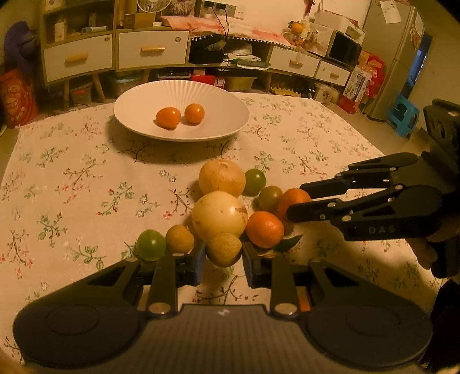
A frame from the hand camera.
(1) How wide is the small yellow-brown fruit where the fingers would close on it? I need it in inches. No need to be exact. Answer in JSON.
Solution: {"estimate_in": 1}
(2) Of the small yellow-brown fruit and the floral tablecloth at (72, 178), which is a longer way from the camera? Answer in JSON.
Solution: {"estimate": "floral tablecloth"}
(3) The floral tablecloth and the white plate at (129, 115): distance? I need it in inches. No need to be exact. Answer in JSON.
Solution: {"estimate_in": 5}
